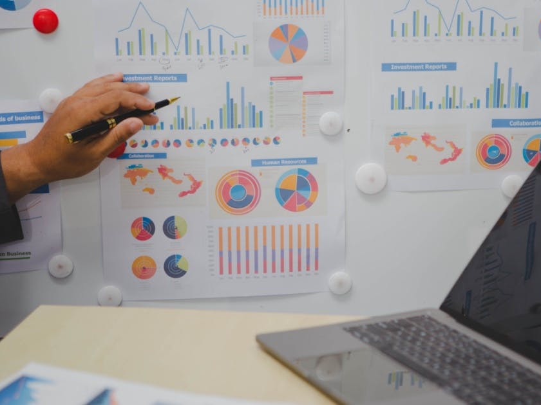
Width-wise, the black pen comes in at 0.01 meters.
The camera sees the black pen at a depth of 1.22 meters.
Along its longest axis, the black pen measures 0.14 meters.
